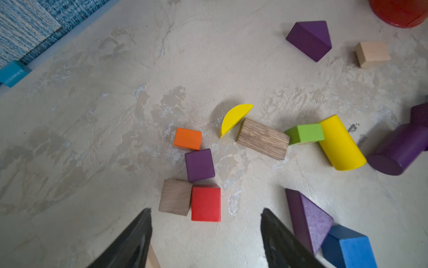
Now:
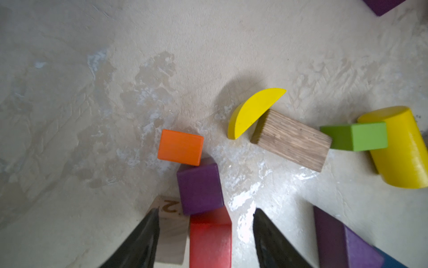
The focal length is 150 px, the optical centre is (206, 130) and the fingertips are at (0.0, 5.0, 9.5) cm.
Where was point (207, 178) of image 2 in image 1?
[204, 157]
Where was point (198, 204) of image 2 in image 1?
[198, 174]
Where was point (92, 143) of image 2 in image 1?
[131, 141]
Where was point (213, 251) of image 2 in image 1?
[208, 205]
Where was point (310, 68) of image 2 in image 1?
[274, 94]
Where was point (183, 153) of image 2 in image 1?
[189, 142]
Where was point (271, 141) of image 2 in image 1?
[247, 138]
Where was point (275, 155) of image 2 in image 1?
[253, 150]
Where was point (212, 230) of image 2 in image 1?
[207, 191]
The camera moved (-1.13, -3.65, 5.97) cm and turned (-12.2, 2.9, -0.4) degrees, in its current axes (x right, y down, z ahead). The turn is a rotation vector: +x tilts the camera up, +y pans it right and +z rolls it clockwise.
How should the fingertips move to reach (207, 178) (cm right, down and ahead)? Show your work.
Match in image 1: (204, 157)
Lens distortion: small
Without the rotation = (204, 157) rotated by (12.2, -2.9, 0.4) degrees = (196, 125)
Disparity in y = 125 − 178 = -53 px
Pixels from centre = 125 − 130 = -5 px
Depth = (focal length × move down − pixels from centre × move ahead) / disparity = (150 × (-3.65) − (-5) × 5.97) / (-53) = (-547.5 − (-29.85)) / (-53) = -517.65 / (-53) = 9.8 cm
Right of the camera = (x − centre x) × depth / focal length = (207 − 206) × 9.8 / 150 = 0.1 cm
Down from the camera = (y − centre y) × depth / focal length = (178 − 130) × 9.8 / 150 = 3.1 cm
Offset = (right, down, depth) − fingertips = (0.1, 3.1, 9.8) − (0.0, 5.0, 9.5) = (0.1, -1.9, 0.3) cm
Between the fingers? maybe
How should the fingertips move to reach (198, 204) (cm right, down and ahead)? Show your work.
Match in image 1: (198, 174)
Lens distortion: small
Without the rotation = (198, 174) rotated by (12.2, -2.9, 0.4) degrees = (191, 141)
Disparity in y = 141 − 204 = -63 px
Pixels from centre = 141 − 130 = 11 px
Depth = (focal length × move down − pixels from centre × move ahead) / disparity = (150 × (-3.65) − 11 × 5.97) / (-63) = (-547.5 − 65.67) / (-63) = -613.17 / (-63) = 9.7 cm
Right of the camera ≈ -0.5 cm
Down from the camera ≈ 4.6 cm
Offset = (right, down, depth) − fingertips = (-0.5, 4.6, 9.7) − (0.0, 5.0, 9.5) = (-0.5, -0.4, 0.2) cm
Between the fingers? yes
